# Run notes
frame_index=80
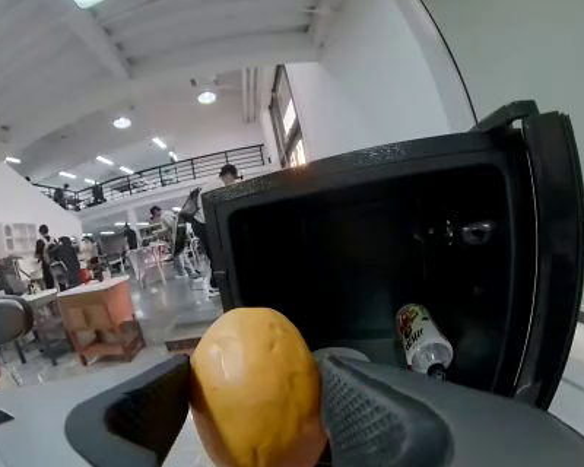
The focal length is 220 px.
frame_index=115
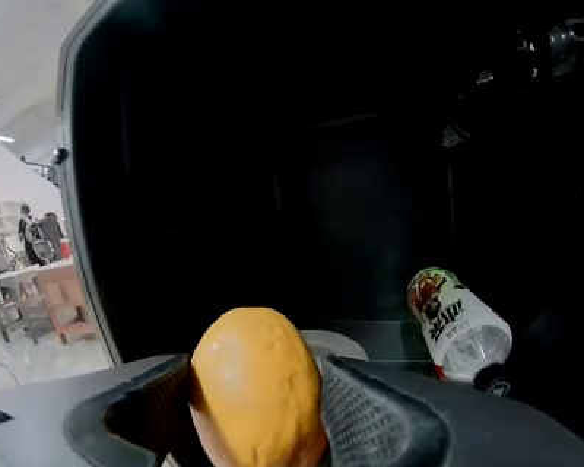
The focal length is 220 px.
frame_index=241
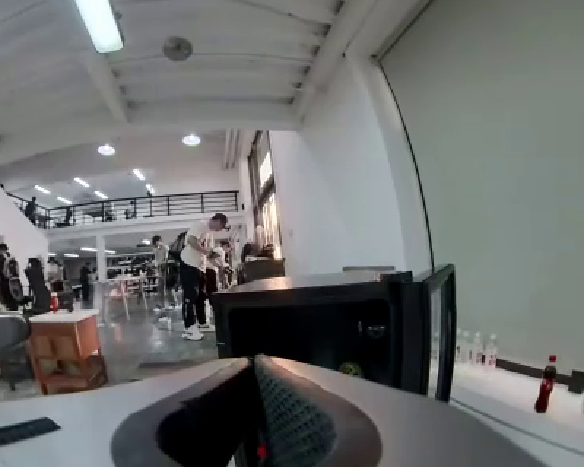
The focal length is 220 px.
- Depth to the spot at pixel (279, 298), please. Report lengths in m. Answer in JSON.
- {"result_m": 0.4}
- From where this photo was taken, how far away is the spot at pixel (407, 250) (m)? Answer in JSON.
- {"result_m": 1.4}
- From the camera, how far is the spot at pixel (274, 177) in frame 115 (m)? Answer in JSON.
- {"result_m": 0.4}
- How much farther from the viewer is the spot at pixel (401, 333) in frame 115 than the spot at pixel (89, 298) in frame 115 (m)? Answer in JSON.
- {"result_m": 0.2}
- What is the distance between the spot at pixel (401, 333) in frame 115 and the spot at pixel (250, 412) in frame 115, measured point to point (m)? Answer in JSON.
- {"result_m": 0.4}
